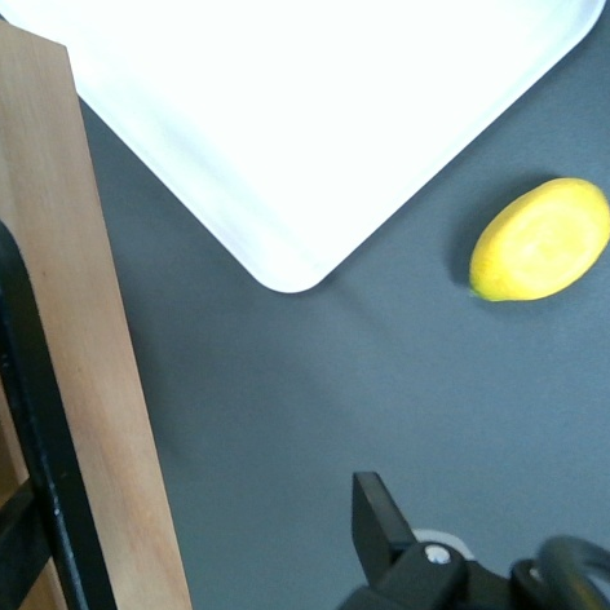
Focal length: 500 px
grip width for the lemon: 0.057 meters.
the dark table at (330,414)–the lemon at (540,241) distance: 0.194 meters.
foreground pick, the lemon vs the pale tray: The lemon.
